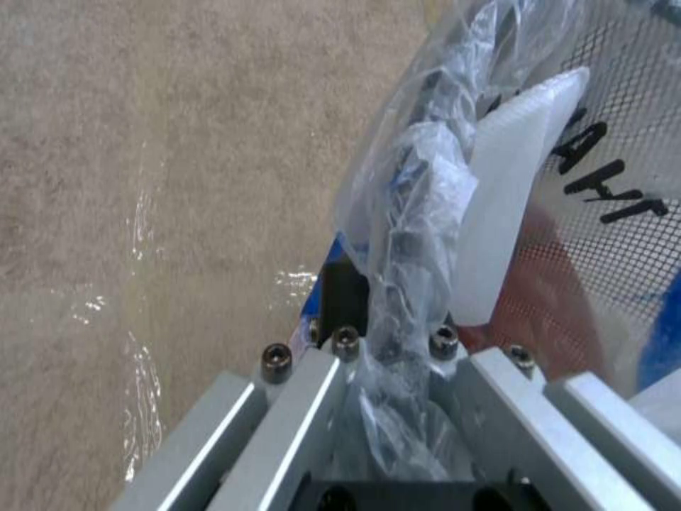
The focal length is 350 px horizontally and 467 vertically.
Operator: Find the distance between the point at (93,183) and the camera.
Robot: Roughly 40.8 centimetres.
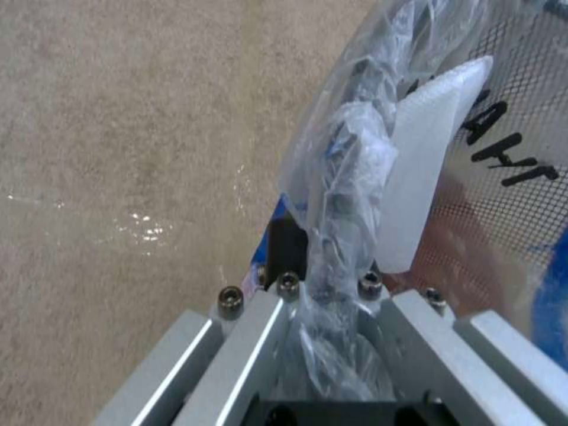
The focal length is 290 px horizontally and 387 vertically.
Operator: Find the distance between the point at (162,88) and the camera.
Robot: Roughly 47.6 centimetres.
